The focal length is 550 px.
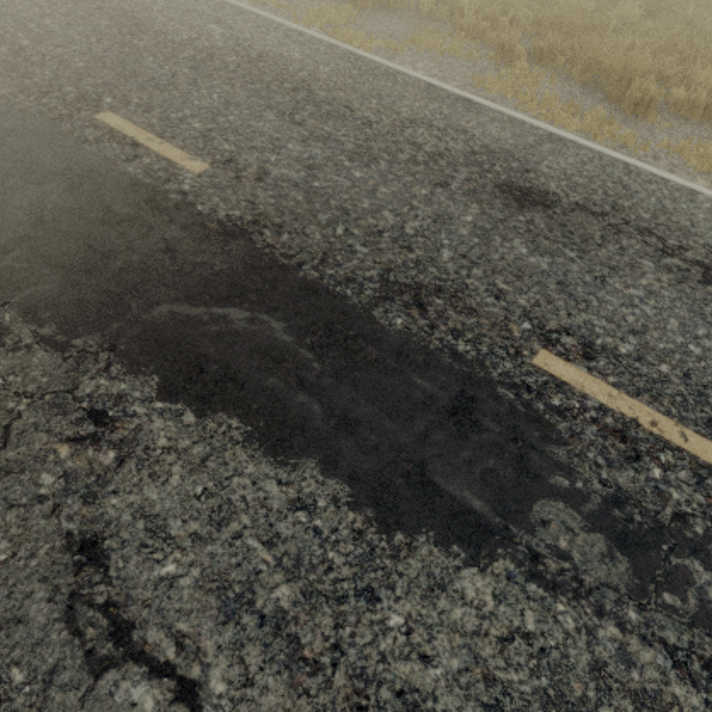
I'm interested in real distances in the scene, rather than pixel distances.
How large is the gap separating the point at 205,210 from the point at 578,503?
12.3 ft

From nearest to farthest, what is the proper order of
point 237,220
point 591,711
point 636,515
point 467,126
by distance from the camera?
point 591,711 → point 636,515 → point 237,220 → point 467,126

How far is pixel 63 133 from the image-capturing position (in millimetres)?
5468

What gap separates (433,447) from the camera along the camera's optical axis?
337 cm

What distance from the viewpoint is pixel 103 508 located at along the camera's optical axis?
10.3 feet

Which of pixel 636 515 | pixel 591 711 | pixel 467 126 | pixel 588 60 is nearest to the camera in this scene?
pixel 591 711

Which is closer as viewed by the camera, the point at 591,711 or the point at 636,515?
the point at 591,711

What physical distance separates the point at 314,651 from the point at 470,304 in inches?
102

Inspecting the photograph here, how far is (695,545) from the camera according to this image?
2992mm

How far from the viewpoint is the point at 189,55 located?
6842 millimetres

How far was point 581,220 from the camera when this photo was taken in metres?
5.02

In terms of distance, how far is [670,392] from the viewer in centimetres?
368

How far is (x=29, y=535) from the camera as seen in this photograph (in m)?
3.06

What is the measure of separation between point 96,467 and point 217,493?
717 mm

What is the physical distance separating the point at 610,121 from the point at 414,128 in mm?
2958

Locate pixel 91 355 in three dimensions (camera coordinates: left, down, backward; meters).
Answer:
(1.73, -0.02, -3.79)

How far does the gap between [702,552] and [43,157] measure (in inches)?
238

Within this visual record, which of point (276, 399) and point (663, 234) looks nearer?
point (276, 399)

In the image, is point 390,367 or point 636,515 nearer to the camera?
point 636,515

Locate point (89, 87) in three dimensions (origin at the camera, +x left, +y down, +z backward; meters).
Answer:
(2.85, -2.92, -6.09)

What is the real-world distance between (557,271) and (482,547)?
254 cm

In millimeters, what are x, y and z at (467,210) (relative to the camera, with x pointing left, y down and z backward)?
(-1064, -1380, -4999)

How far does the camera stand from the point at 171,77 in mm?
6392
